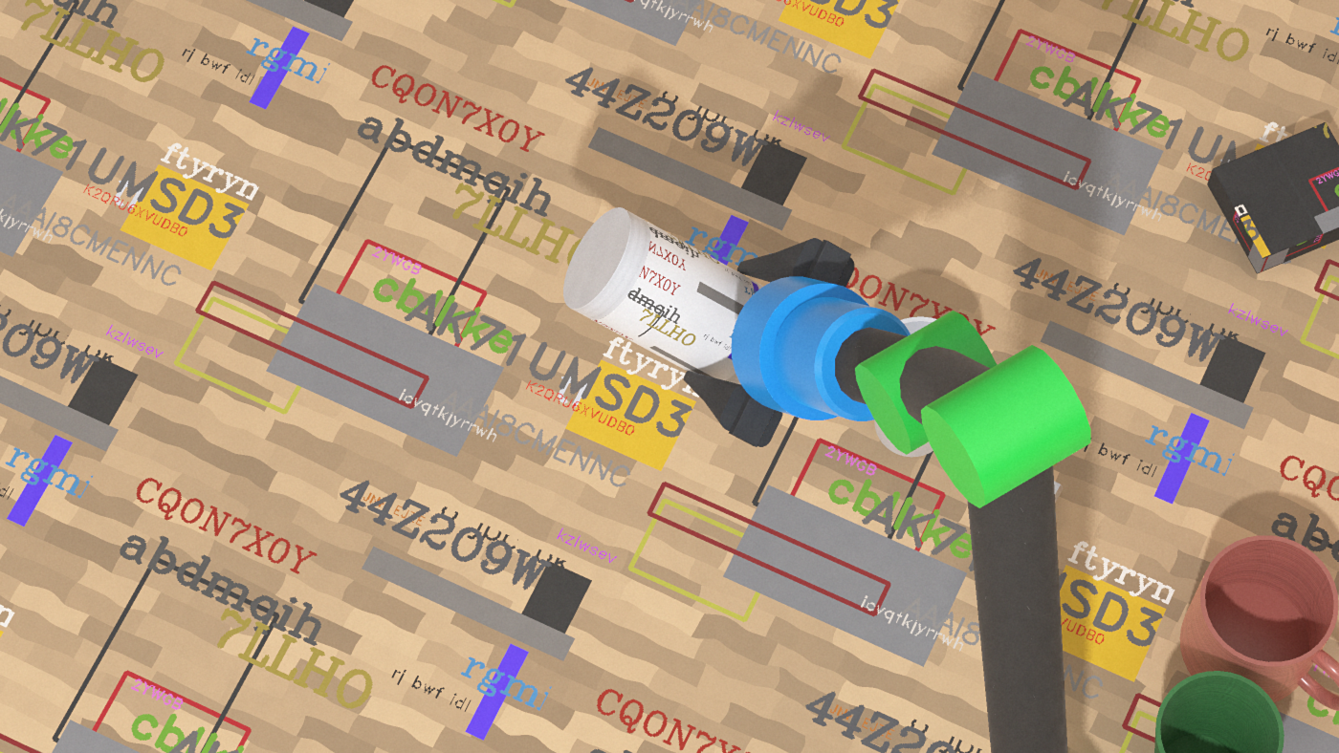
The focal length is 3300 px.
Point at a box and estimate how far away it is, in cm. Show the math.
Position in the image: (1282, 197)
Endpoints: (1265, 146), (1309, 251)
Size in the image = √((1309 - 1265)² + (251 - 146)²) = 114 px
True size ≈ 7.8 cm
Distance = focal length × true size / size in the image = 3300 × 7.8 / 114 = 225.8 cm
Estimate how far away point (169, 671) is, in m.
2.13
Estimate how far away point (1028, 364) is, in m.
1.54
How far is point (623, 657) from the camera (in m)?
2.13
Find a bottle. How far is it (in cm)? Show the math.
Position in the image: (658, 292)
Endpoints: (577, 247), (732, 331)
Size in the image = √((732 - 577)² + (331 - 247)²) = 176 px
True size ≈ 10.7 cm
Distance = focal length × true size / size in the image = 3300 × 10.7 / 176 = 200.6 cm
